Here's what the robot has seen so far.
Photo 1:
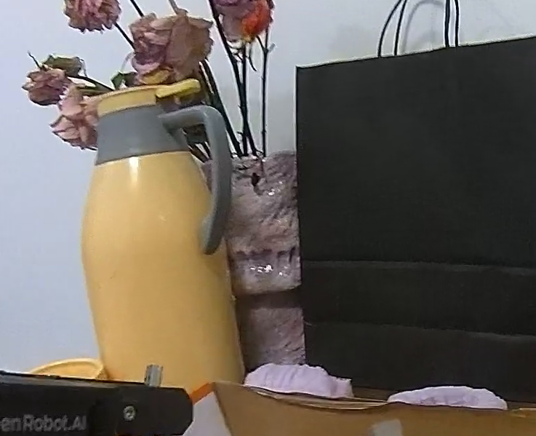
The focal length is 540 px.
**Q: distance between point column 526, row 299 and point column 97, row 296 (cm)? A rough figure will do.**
38 centimetres

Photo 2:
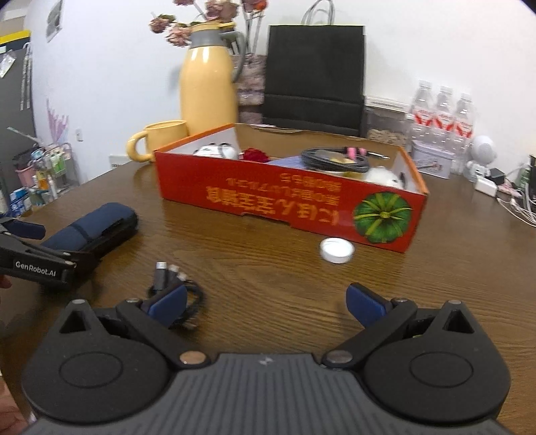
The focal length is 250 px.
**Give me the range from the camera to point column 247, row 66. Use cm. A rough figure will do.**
56 centimetres

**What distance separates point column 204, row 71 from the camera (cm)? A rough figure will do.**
46 centimetres

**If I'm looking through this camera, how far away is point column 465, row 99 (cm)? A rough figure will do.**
43 centimetres

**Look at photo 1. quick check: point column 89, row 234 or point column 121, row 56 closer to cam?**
Point column 89, row 234

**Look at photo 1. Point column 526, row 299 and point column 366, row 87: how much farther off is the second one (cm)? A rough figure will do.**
8 centimetres

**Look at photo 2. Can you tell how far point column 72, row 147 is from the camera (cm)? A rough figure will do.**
129 centimetres

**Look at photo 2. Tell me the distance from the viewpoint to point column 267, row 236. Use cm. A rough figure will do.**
26 centimetres

